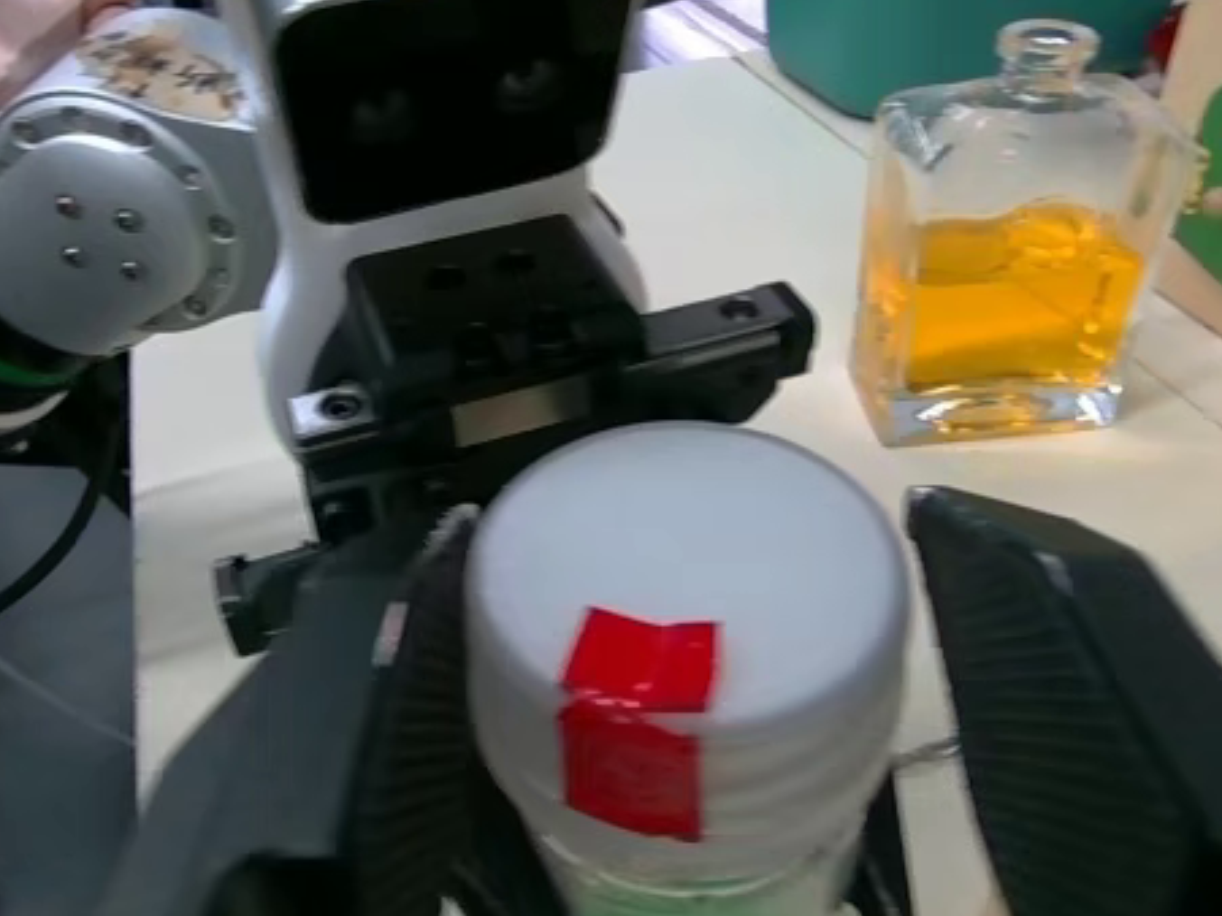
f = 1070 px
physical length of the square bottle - 6 inches.
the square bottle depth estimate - 14 inches.
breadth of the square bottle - 4 inches.
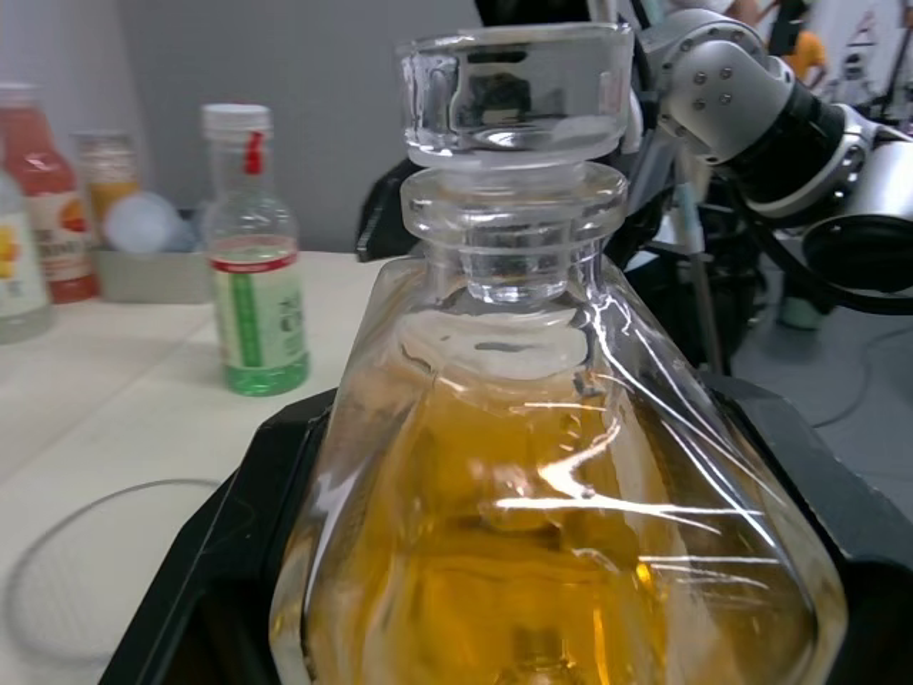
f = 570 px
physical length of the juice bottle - 8 inches.
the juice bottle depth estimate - 15 inches.
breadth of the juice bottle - 2 inches.
